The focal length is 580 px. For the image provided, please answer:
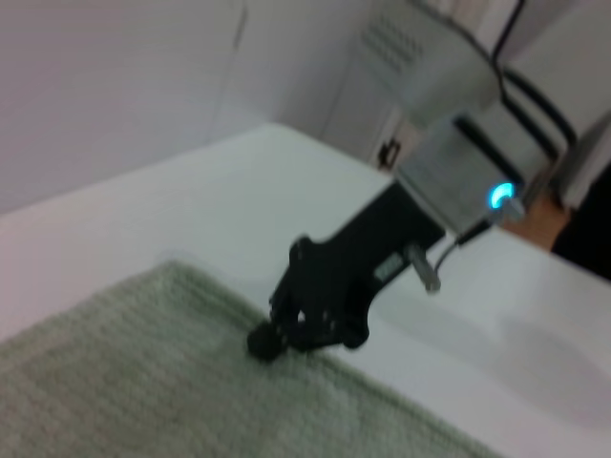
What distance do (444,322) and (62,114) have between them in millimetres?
345

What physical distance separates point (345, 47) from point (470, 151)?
0.616 metres

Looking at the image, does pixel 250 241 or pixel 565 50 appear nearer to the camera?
pixel 565 50

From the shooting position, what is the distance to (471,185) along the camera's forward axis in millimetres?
302

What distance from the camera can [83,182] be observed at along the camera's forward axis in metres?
0.490

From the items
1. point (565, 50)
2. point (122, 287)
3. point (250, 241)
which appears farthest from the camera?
point (250, 241)

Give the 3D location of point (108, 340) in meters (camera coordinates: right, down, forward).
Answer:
(-0.113, 0.065, 0.347)

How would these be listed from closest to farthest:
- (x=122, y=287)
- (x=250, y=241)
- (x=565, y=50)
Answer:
(x=565, y=50) → (x=122, y=287) → (x=250, y=241)

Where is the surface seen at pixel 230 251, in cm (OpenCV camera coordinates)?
(-5.7, 1.7, 48.3)

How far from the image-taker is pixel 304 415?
0.346 metres

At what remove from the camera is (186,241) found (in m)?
0.474

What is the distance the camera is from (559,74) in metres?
0.292

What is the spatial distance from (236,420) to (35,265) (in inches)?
6.90

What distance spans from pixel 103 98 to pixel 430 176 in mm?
279

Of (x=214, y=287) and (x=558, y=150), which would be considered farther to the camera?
(x=214, y=287)

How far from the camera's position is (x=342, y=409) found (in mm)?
359

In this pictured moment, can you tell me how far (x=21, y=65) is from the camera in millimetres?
378

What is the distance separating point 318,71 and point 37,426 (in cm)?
64.5

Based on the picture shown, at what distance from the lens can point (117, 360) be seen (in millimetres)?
337

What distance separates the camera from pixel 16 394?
0.974 ft

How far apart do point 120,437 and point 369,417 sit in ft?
0.490

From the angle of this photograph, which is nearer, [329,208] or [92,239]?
[92,239]

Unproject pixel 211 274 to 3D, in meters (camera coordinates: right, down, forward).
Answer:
(-0.067, 0.033, 0.446)
